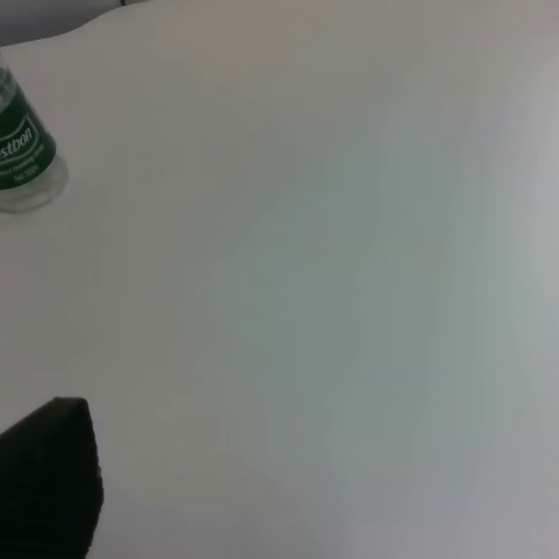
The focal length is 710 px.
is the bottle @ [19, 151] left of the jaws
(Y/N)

Y

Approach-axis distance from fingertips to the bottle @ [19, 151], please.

28.2 cm

